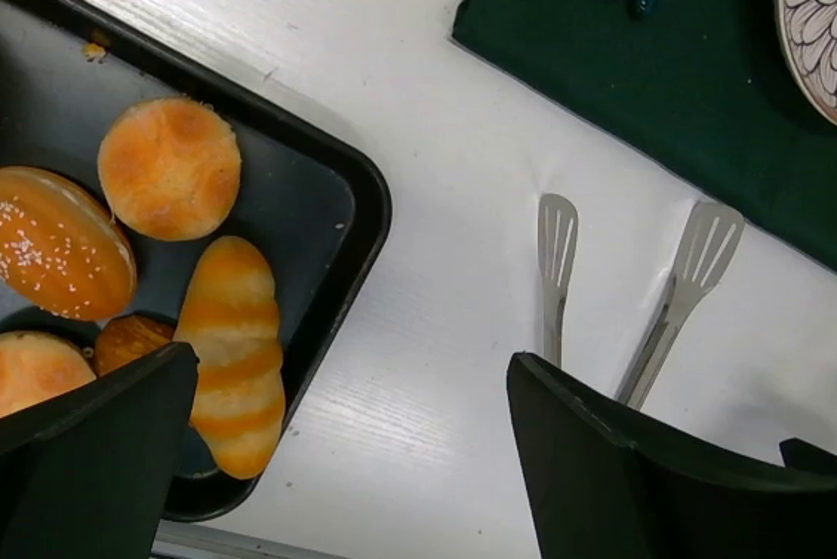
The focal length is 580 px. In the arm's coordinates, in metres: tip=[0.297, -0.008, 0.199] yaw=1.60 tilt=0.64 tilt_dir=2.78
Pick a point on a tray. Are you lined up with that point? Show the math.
Tray: pixel (305, 208)
Spot straight below the gripper: (269, 227)
Offset right in the image: about 0.020 m
Offset up in the image: about 0.010 m
Image right, in the arm's axes = (cos(yaw), sin(yaw)) = (cos(1.60), sin(1.60)) = (-0.029, 1.000)
Image up, in the arm's axes = (-sin(yaw), cos(yaw)) = (-1.000, -0.029)
Move = offset right * image right + offset up * image up = 0.020 * (-0.029, 1.000) + 0.010 * (-1.000, -0.029) = (-0.011, 0.020) m
New position = tip + move = (0.297, -0.008) + (-0.011, 0.020) = (0.286, 0.012) m
Distance to move = sqrt((-0.011)^2 + 0.020^2) = 0.023 m
Lined up (within 0.02 m)? 0.023 >= 0.02, so no
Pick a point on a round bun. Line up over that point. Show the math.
Round bun: pixel (169, 168)
Spot straight below the gripper: (269, 227)
Offset right in the image: about -0.048 m
Offset up in the image: about 0.036 m
Image right, in the arm's axes = (cos(yaw), sin(yaw)) = (cos(1.60), sin(1.60)) = (-0.029, 1.000)
Image up, in the arm's axes = (-sin(yaw), cos(yaw)) = (-1.000, -0.029)
Move = offset right * image right + offset up * image up = -0.048 * (-0.029, 1.000) + 0.036 * (-1.000, -0.029) = (-0.035, -0.049) m
New position = tip + move = (0.297, -0.008) + (-0.035, -0.049) = (0.262, -0.057) m
Distance to move = sqrt((-0.035)^2 + (-0.049)^2) = 0.060 m
Already lined up (within 0.02 m)? 0.060 >= 0.02, so no
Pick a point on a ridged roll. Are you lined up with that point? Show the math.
Ridged roll: pixel (236, 353)
Spot straight below the gripper: (269, 227)
Offset right in the image: about -0.024 m
Offset up in the image: about -0.055 m
Image right, in the arm's axes = (cos(yaw), sin(yaw)) = (cos(1.60), sin(1.60)) = (-0.029, 1.000)
Image up, in the arm's axes = (-sin(yaw), cos(yaw)) = (-1.000, -0.029)
Move = offset right * image right + offset up * image up = -0.024 * (-0.029, 1.000) + (-0.055) * (-1.000, -0.029) = (0.056, -0.022) m
New position = tip + move = (0.297, -0.008) + (0.056, -0.022) = (0.353, -0.030) m
Distance to move = sqrt(0.056^2 + (-0.022)^2) = 0.060 m
Lined up (within 0.02 m)? 0.060 >= 0.02, so no
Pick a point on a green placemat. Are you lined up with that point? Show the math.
Green placemat: pixel (639, 67)
Spot straight below the gripper: (269, 227)
Offset right in the image: about 0.218 m
Offset up in the image: about 0.089 m
Image right, in the arm's axes = (cos(yaw), sin(yaw)) = (cos(1.60), sin(1.60)) = (-0.029, 1.000)
Image up, in the arm's axes = (-sin(yaw), cos(yaw)) = (-1.000, -0.029)
Move = offset right * image right + offset up * image up = 0.218 * (-0.029, 1.000) + 0.089 * (-1.000, -0.029) = (-0.095, 0.215) m
New position = tip + move = (0.297, -0.008) + (-0.095, 0.215) = (0.202, 0.207) m
Distance to move = sqrt((-0.095)^2 + 0.215^2) = 0.235 m
Lined up (within 0.02 m)? 0.235 >= 0.02, so no
